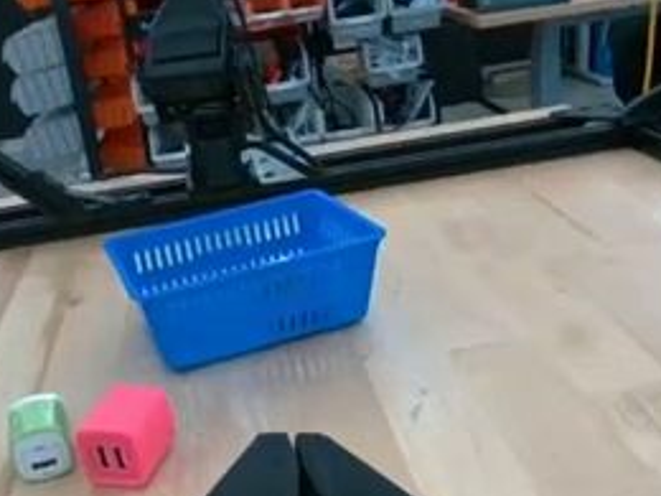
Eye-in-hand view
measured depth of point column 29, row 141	2714 millimetres.
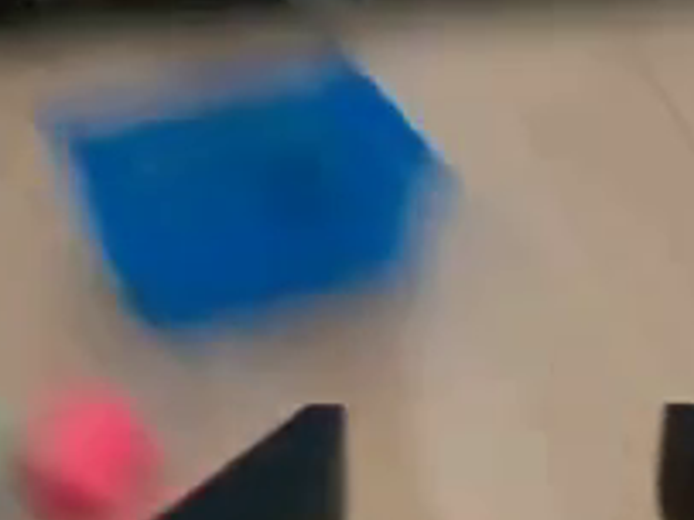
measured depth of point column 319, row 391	454 millimetres.
